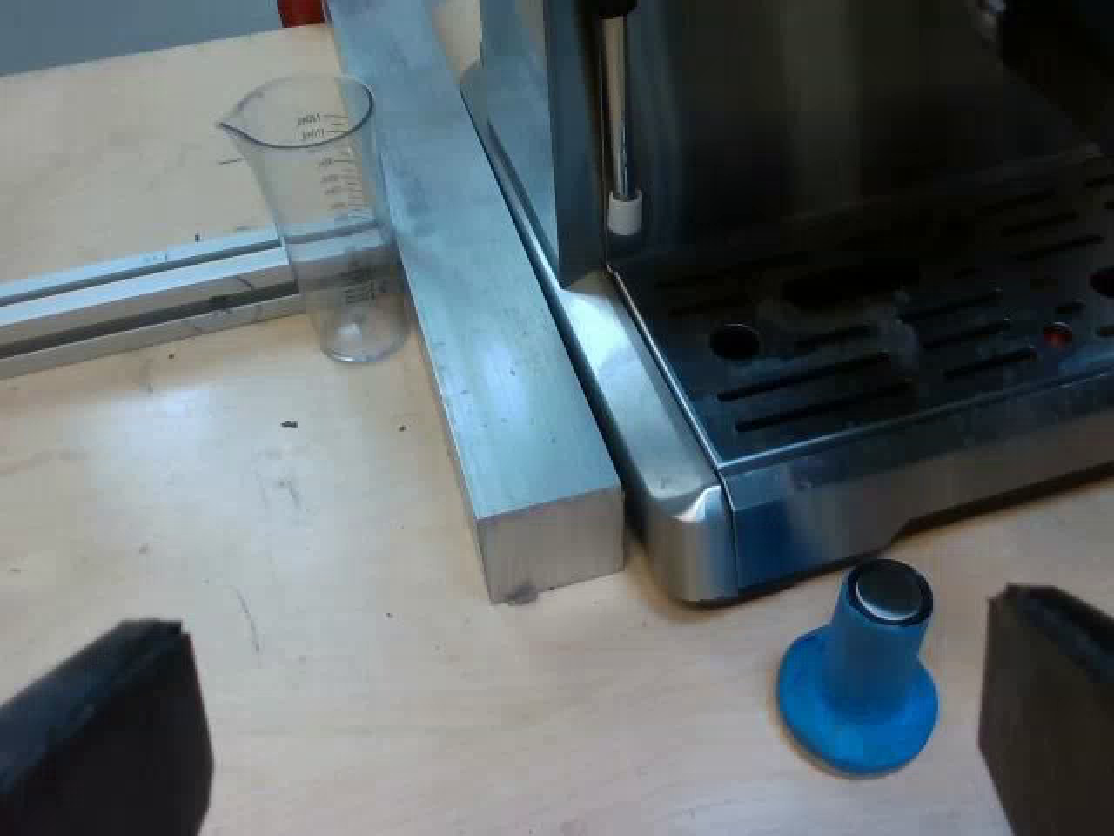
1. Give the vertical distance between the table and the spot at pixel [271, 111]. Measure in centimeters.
10.3
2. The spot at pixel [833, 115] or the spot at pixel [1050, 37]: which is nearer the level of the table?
spot at pixel [833, 115]
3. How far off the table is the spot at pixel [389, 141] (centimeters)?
5.1
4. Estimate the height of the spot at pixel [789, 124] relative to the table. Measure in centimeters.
10.2
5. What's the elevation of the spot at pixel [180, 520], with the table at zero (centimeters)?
0.0
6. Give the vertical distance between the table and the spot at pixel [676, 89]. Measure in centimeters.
12.6
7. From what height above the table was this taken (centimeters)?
32.6
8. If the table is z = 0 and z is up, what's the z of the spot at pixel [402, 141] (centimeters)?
5.1
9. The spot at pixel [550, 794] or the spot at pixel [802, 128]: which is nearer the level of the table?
spot at pixel [550, 794]
